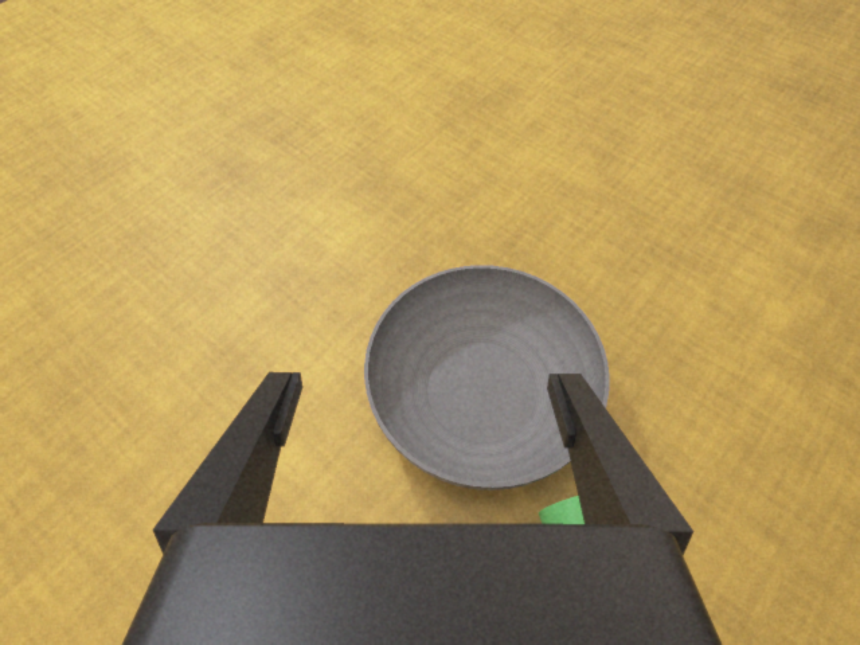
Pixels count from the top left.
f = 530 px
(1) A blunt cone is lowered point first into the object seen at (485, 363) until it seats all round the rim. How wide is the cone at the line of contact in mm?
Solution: approx. 124 mm
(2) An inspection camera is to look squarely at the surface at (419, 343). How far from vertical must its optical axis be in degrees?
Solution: approx. 31 degrees
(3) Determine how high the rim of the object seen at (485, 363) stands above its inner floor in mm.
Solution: approx. 35 mm
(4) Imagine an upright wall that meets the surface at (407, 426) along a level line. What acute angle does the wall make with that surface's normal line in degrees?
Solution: approx. 36 degrees
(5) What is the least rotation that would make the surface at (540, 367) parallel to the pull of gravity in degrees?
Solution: approx. 65 degrees
